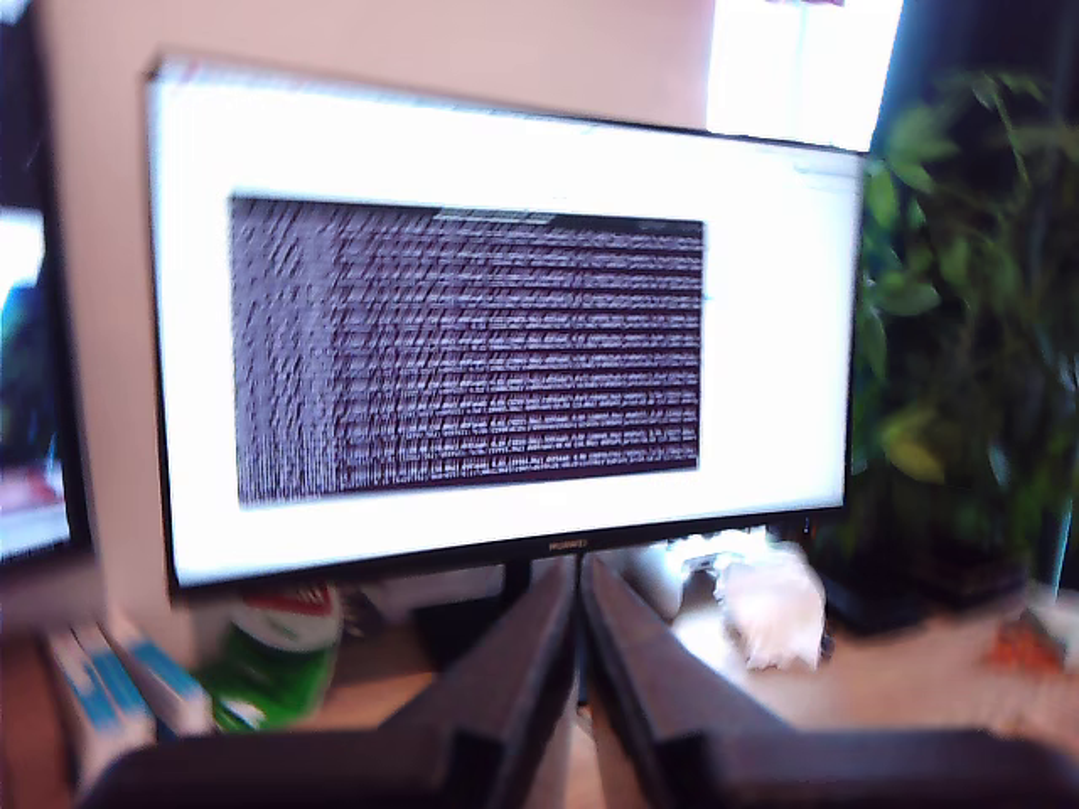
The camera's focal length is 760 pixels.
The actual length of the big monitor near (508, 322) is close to 0.539 m.
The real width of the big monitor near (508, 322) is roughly 0.323 m.
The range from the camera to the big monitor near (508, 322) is 0.545 m.
